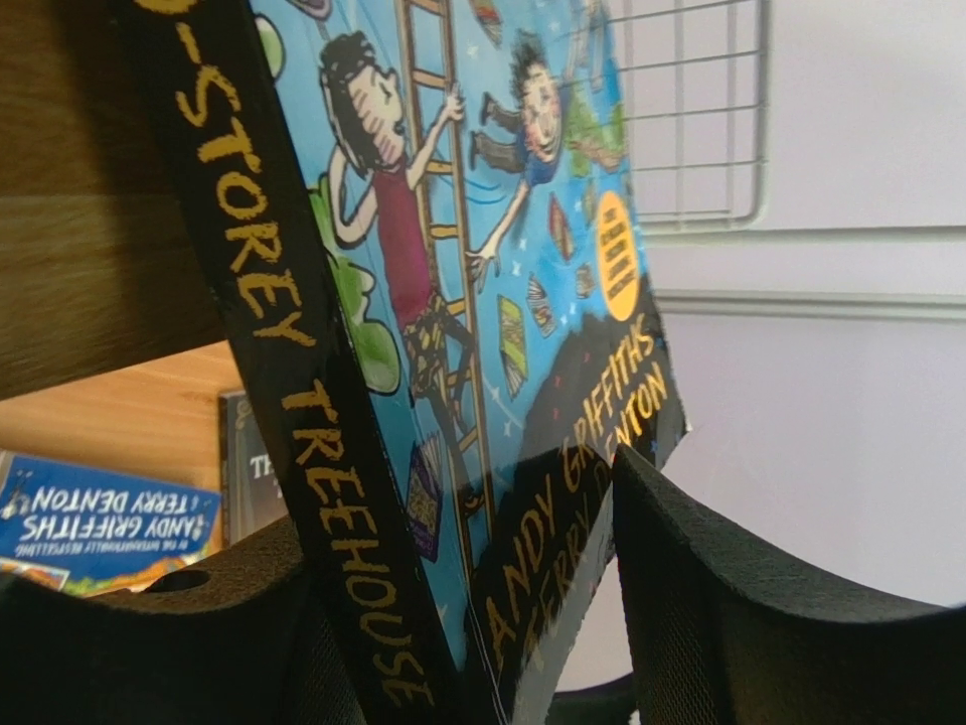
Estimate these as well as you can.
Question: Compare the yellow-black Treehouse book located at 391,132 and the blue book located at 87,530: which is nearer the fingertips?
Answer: yellow-black Treehouse book

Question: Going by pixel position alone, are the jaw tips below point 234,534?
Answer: no

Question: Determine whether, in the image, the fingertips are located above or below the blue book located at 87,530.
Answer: above

